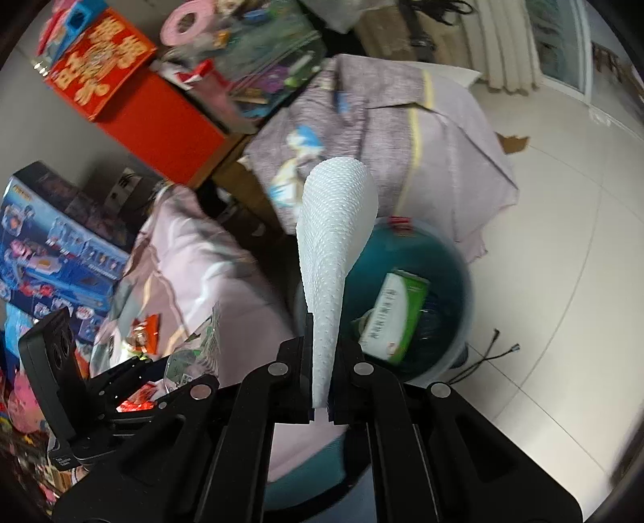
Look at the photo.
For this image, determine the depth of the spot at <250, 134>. 58.4 centimeters
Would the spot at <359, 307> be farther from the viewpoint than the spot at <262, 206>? No
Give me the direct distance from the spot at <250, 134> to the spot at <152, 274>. 43.0 centimeters
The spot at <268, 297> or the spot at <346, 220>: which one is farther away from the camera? The spot at <268, 297>
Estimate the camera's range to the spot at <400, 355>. 34.6 centimeters
